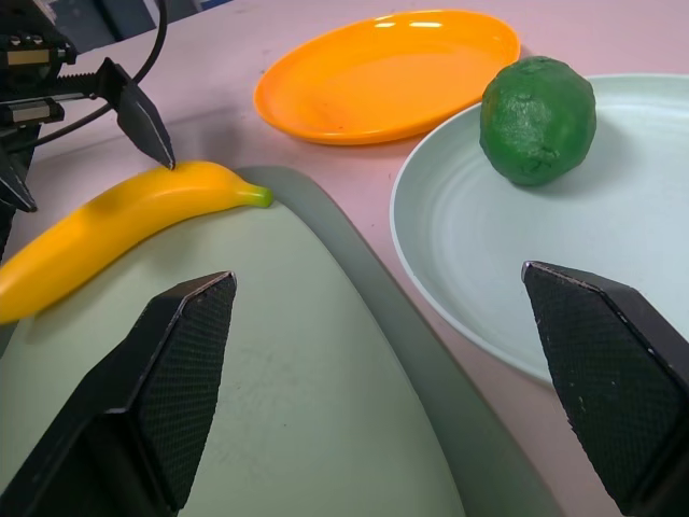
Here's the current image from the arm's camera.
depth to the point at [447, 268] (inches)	7.6
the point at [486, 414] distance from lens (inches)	5.9
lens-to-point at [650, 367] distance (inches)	2.4
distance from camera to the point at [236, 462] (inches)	6.2
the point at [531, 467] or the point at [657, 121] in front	point at [531, 467]
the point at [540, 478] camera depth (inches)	5.2
